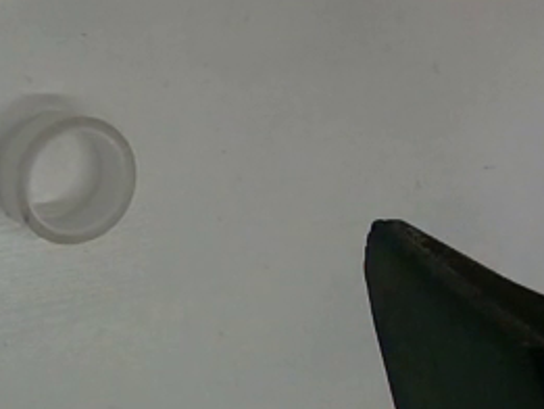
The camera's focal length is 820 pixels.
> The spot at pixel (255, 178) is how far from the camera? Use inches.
Roughly 15.0 inches from the viewpoint.
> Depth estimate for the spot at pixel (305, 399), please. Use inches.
Maybe 17.2 inches.
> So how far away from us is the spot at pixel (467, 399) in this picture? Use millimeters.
Its depth is about 110 millimeters.
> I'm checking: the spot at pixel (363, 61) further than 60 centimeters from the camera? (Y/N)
N
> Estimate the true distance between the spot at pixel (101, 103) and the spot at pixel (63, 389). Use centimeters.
Around 12.0 centimeters.
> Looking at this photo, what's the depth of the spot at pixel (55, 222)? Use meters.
It's 0.307 meters away.
